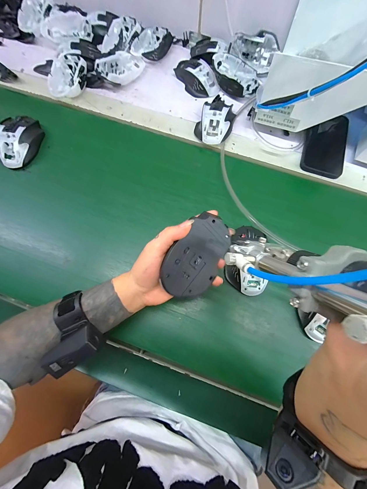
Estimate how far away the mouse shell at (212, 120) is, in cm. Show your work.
Edges: (220, 95), (201, 142)
True size ≈ 10.5 cm
Size in pixels = √((220 - 201)² + (142 - 95)²) = 51 px
Focal length ≈ 210 px
Depth = focal length · true size / size in pixels = 210 · 10.5 / 51 = 43.2 cm
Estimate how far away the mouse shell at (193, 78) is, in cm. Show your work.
Edges: (176, 77), (215, 77)
True size ≈ 8.9 cm
Size in pixels = 215 - 176 = 39 px
Depth = focal length · true size / size in pixels = 210 · 8.9 / 39 = 47.9 cm
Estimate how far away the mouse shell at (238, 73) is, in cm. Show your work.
Edges: (212, 57), (256, 91)
True size ≈ 12.3 cm
Size in pixels = √((256 - 212)² + (91 - 57)²) = 56 px
Depth = focal length · true size / size in pixels = 210 · 12.3 / 56 = 46.1 cm
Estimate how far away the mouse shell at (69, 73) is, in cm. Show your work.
Edges: (67, 53), (67, 98)
True size ≈ 9.9 cm
Size in pixels = 98 - 53 = 45 px
Depth = focal length · true size / size in pixels = 210 · 9.9 / 45 = 46.2 cm
